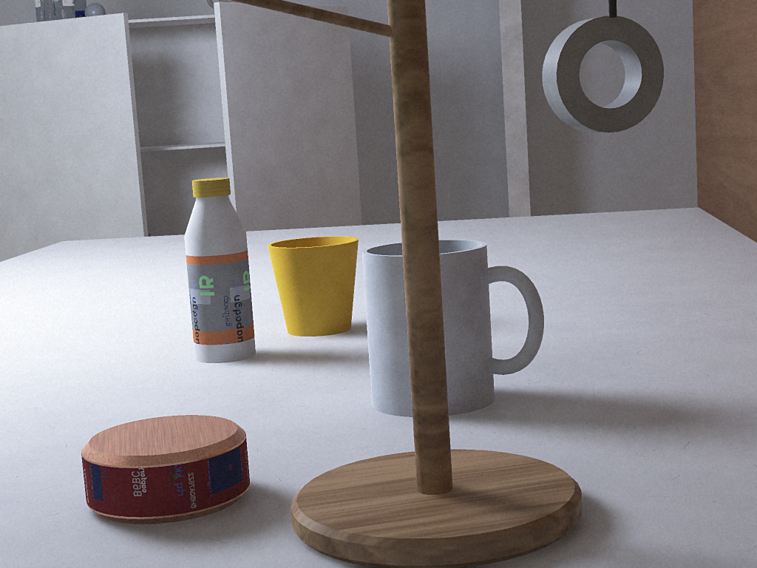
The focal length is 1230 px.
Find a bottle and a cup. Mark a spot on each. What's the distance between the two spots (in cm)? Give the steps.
Bottle: pixel (218, 276), depth ≈ 97.5 cm
Cup: pixel (316, 283), depth ≈ 105.8 cm
Offset in the image plane ≈ 7.3 cm
Depth offset = 105.8 − 97.5 = 8.3 cm
Total distance = √(offset in the image plane² + depth offset²) = √(7.3² + 8.3²) = 11.1 cm
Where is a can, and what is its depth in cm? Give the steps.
Position in the image: (165, 469)
Edge pixels: (83, 478), (247, 461)
Size in the image = √((247 − 83)² + (478 − 461)²) = 165 px
Physical size ≈ 8.3 cm
Depth = focal length × physical size ÷ size in the image = 1230 × 8.3 ÷ 165 = 61.9 cm
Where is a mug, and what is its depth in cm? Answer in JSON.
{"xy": [459, 325], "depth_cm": 77.2}
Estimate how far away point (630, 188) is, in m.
3.465
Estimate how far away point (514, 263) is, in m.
1.446
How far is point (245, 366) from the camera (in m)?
0.966
